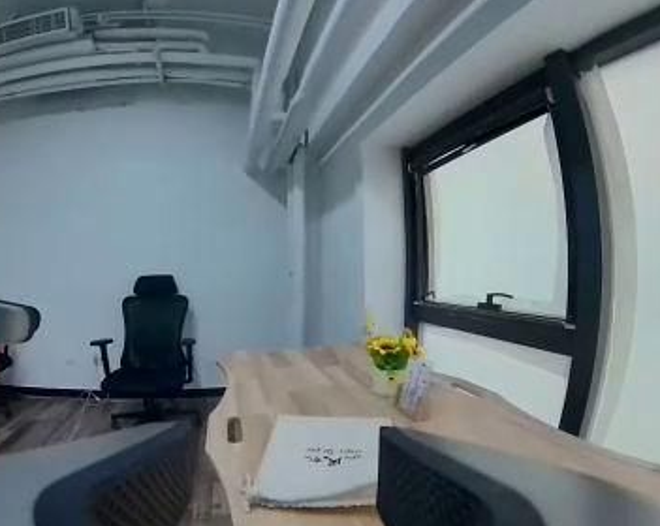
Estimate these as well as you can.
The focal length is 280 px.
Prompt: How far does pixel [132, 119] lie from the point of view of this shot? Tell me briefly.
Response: 196 cm, roughly.

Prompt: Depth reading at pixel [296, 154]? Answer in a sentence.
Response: It's 196 cm away.

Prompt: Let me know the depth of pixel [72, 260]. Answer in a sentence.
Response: It's about 173 cm away.

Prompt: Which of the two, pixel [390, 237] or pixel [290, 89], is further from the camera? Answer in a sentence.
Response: Pixel [290, 89] is farther.

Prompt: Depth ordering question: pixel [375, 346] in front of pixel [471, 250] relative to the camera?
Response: yes

